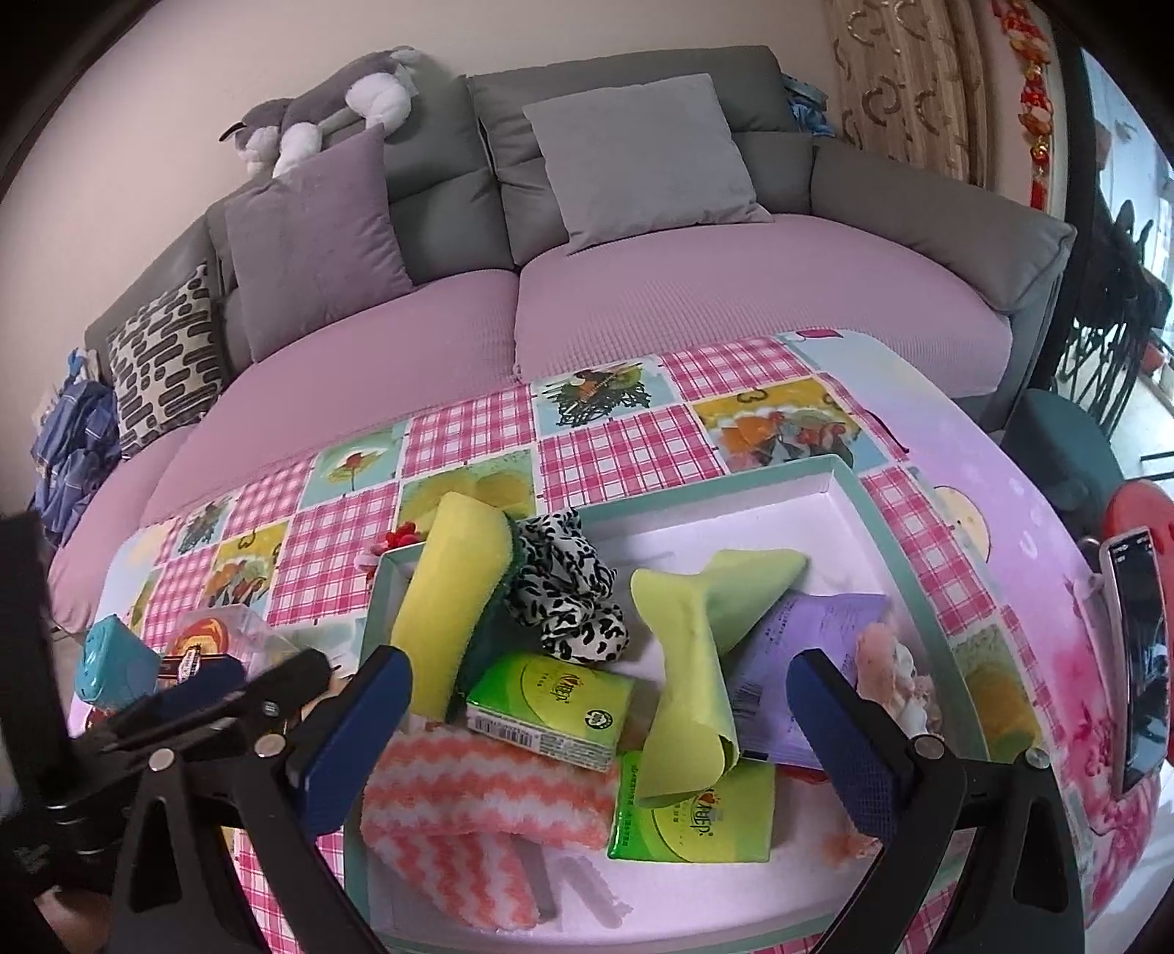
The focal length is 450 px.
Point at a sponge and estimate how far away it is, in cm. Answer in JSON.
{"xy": [467, 561], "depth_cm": 17.0}
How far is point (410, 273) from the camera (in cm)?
78.0
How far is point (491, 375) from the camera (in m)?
0.500
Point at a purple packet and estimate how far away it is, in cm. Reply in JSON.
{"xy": [829, 624], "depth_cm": 18.0}
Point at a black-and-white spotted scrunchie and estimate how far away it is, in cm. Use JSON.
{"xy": [560, 594], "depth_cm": 20.7}
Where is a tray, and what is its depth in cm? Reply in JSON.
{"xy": [808, 505], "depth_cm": 25.7}
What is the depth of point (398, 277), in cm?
72.1
